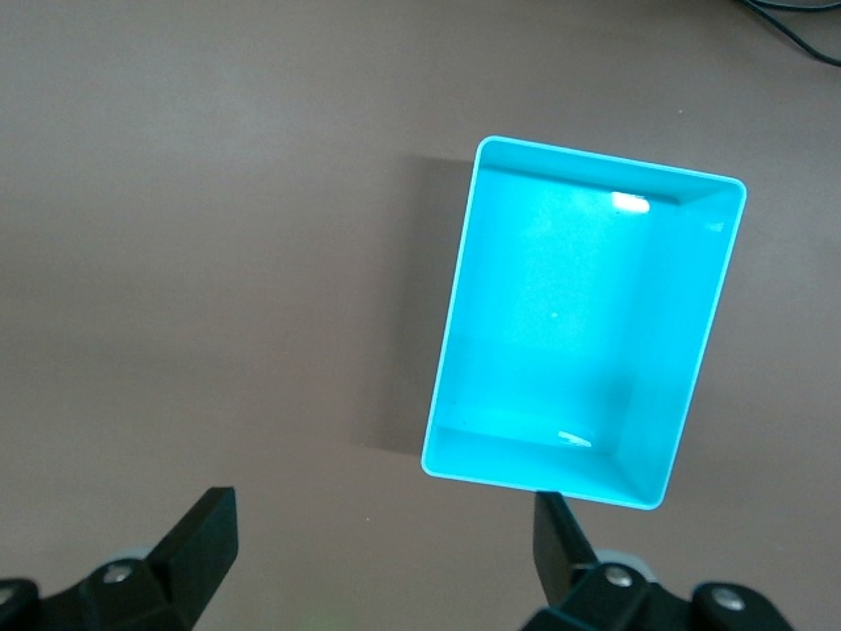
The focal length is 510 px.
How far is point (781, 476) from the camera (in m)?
0.595
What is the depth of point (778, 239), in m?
0.548
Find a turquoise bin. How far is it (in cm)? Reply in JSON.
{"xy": [594, 257], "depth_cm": 55.5}
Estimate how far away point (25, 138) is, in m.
0.540
